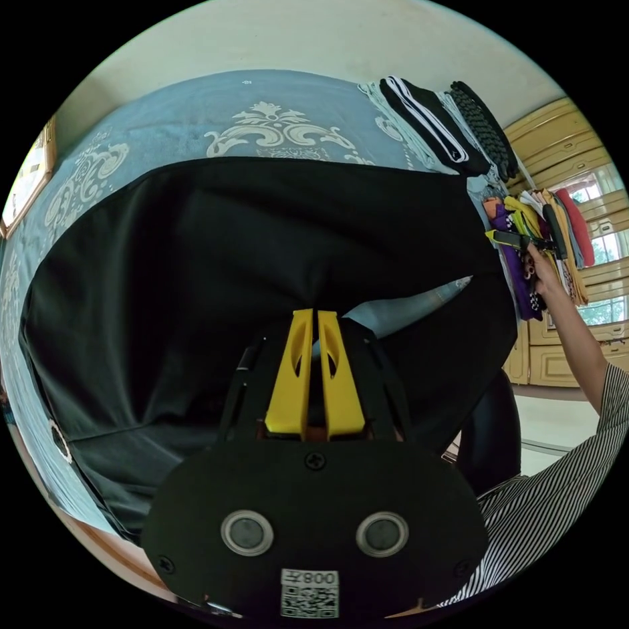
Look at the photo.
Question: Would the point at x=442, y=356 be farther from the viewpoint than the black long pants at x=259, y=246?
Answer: yep

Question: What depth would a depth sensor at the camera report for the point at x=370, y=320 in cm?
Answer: 26.9

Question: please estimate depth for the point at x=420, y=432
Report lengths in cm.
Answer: 27.1

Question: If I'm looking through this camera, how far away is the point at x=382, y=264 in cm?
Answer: 27.3

